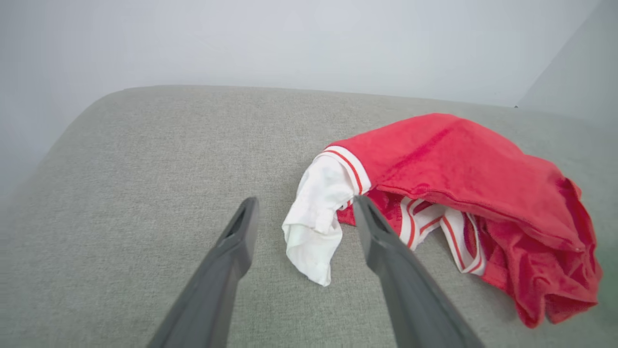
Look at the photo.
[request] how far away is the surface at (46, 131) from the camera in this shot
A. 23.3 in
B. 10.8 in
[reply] A
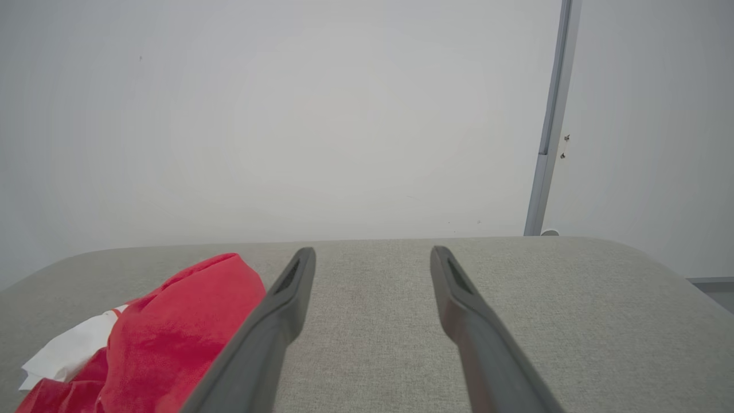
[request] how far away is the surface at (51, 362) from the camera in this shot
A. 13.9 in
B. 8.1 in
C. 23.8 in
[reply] B
